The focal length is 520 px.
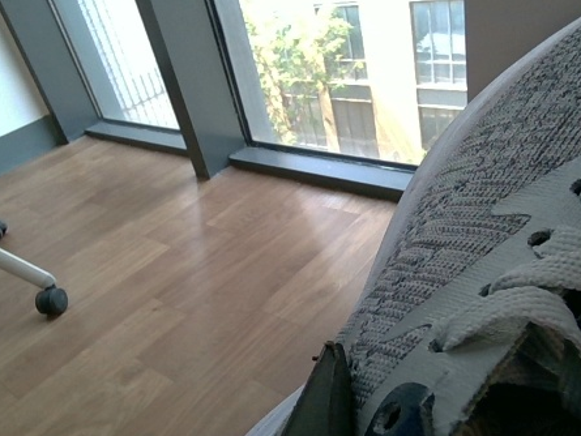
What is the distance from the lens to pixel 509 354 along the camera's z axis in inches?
2.75

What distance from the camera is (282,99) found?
4.800ft

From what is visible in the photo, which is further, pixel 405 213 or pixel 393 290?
pixel 405 213

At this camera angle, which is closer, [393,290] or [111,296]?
[393,290]

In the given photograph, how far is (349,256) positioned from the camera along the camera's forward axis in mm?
1085

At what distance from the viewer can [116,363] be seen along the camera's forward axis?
0.934 m

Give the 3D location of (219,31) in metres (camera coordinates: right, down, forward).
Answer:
(-0.184, -0.484, 1.390)

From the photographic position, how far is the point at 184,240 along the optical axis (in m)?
1.295

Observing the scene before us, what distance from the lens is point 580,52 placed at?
121 mm

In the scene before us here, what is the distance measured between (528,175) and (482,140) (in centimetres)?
2.0

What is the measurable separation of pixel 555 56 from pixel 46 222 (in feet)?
5.357

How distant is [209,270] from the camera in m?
1.146

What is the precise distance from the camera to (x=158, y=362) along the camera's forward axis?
2.994 feet

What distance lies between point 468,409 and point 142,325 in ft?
3.357

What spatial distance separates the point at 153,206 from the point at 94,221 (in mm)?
170

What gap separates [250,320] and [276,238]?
0.975ft

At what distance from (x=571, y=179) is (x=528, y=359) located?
36mm

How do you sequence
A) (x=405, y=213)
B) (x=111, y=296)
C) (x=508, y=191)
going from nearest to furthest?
(x=508, y=191), (x=405, y=213), (x=111, y=296)

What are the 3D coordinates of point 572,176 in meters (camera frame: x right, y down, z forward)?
(0.052, -0.008, 0.096)

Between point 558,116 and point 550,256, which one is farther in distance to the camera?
point 558,116

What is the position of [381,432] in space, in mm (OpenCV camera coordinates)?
(13, 30, 71)

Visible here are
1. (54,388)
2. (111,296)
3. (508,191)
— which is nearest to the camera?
(508,191)

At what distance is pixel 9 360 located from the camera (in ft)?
3.312
